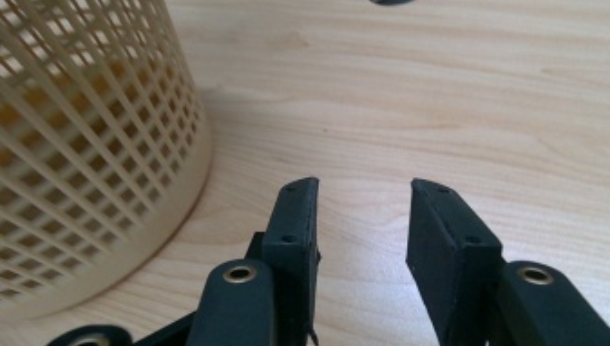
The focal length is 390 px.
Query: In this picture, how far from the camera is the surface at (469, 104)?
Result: 24.0 centimetres
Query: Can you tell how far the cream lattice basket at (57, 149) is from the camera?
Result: 15.5 centimetres
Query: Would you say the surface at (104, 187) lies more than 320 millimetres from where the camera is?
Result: nope
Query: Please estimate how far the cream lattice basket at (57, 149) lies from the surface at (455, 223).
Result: 14.7 centimetres
